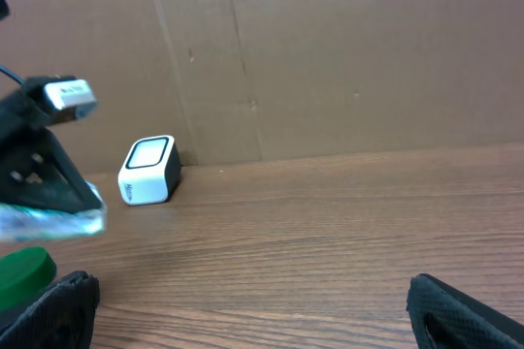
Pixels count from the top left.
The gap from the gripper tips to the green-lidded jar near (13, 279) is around 31.3 cm.
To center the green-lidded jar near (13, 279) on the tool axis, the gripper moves 23.4 cm to the left and 14.3 cm down.
